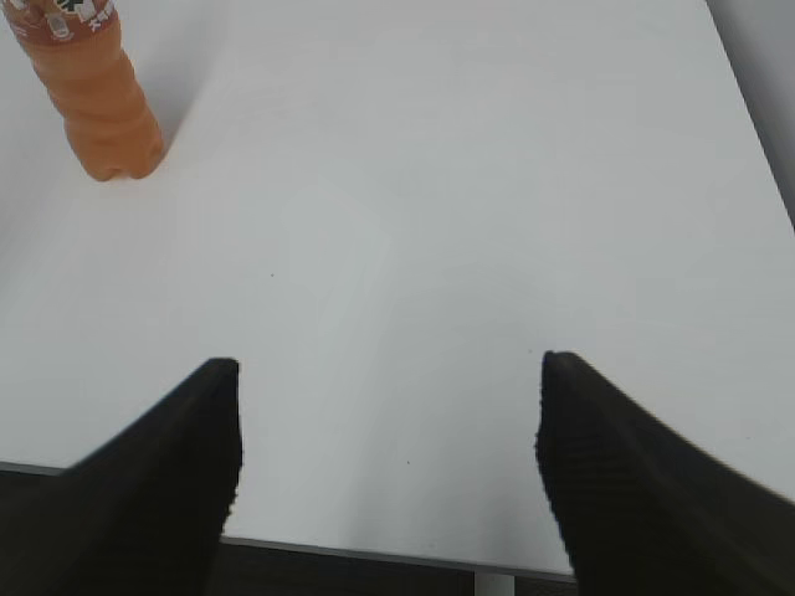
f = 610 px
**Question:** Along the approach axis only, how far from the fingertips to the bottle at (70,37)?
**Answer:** roughly 0.253 m

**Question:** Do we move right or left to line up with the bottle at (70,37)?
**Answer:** left

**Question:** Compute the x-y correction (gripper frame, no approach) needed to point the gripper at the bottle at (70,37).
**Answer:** 0.166 m to the left and 0.053 m up

